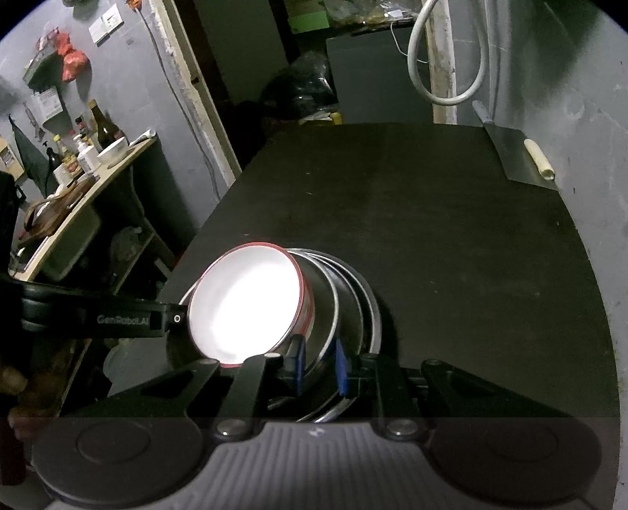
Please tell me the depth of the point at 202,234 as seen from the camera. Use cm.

Approx. 36.7 centimetres

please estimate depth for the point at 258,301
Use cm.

Approx. 16.8 centimetres

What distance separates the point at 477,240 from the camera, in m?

Approx. 0.262 metres

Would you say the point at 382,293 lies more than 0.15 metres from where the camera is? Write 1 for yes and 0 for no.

1

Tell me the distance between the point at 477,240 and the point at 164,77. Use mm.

Approx. 970 millimetres

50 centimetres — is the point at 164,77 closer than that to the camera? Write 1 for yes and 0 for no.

0

